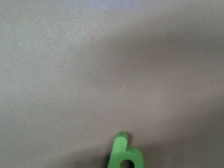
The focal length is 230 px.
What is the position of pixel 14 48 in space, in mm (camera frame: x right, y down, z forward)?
(-60, -22, 150)

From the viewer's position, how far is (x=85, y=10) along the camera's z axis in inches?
5.52

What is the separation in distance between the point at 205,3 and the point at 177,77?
0.154 ft

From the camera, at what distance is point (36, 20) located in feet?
0.476

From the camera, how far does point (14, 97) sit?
0.514ft

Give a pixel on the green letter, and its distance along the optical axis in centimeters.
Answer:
(125,159), 14.7 centimeters

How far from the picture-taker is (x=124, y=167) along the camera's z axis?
155mm

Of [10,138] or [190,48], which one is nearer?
[190,48]

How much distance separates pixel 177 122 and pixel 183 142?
0.016m

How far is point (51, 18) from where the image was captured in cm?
14.4

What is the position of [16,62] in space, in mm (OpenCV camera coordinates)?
(-60, -13, 152)

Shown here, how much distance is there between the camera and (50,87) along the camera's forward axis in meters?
0.152

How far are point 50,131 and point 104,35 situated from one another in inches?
2.96

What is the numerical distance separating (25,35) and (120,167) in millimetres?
105

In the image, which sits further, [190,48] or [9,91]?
[9,91]

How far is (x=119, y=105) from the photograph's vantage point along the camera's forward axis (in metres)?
0.148

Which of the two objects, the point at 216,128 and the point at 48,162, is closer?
the point at 216,128

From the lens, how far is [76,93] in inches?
5.93
